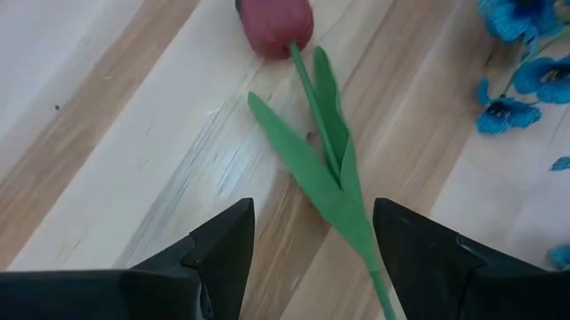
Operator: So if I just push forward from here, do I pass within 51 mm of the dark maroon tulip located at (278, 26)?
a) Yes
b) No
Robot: b
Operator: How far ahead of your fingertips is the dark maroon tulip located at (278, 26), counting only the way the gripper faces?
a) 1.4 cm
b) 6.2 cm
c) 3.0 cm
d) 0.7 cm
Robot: b
